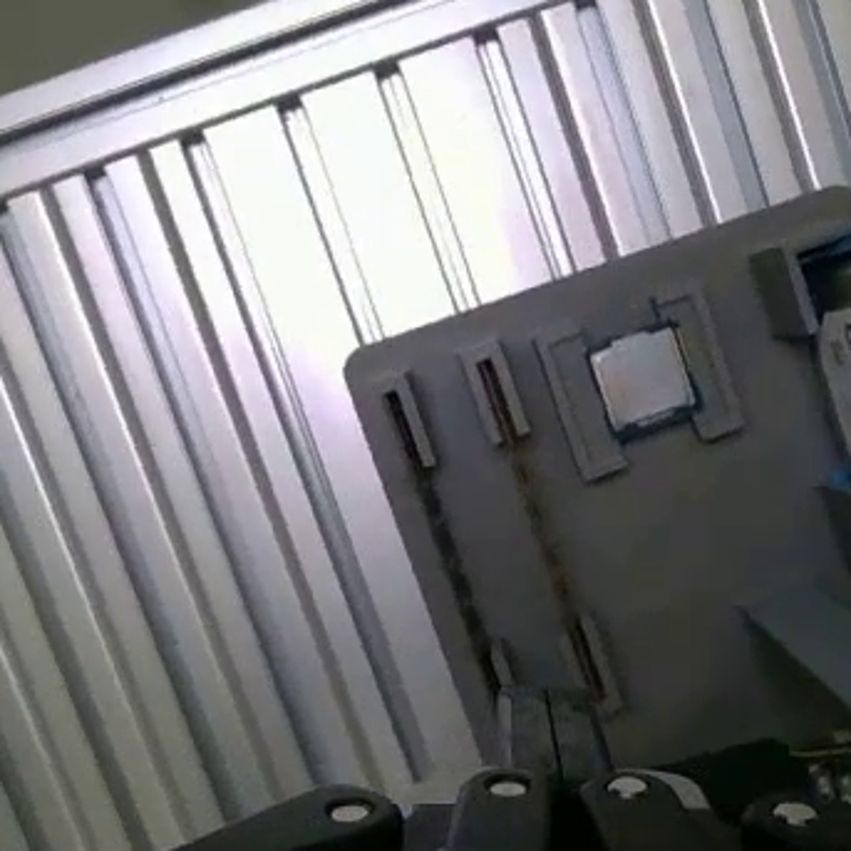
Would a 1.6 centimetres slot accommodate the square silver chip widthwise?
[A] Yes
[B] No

B

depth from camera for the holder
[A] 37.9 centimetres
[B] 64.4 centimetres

A

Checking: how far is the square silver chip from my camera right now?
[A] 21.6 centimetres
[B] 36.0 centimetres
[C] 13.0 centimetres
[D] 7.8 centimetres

B

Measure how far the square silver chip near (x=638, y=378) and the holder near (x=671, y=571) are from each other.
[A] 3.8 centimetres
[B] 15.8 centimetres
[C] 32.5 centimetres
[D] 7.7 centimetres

D

